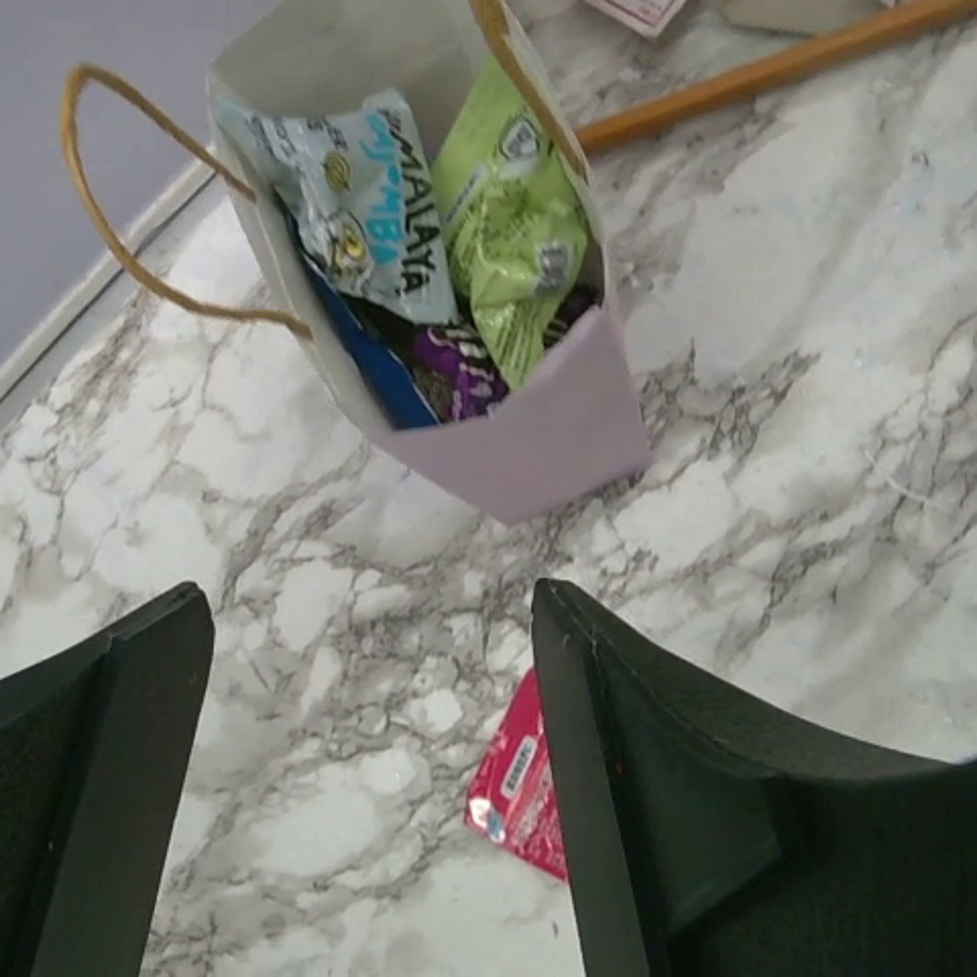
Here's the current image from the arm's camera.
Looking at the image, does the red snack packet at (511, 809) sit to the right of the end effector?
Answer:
yes
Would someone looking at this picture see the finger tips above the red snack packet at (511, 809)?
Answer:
yes
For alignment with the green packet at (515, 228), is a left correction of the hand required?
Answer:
no
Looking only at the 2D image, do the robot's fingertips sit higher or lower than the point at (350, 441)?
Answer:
lower
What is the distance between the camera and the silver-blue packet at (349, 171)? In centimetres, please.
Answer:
26.2
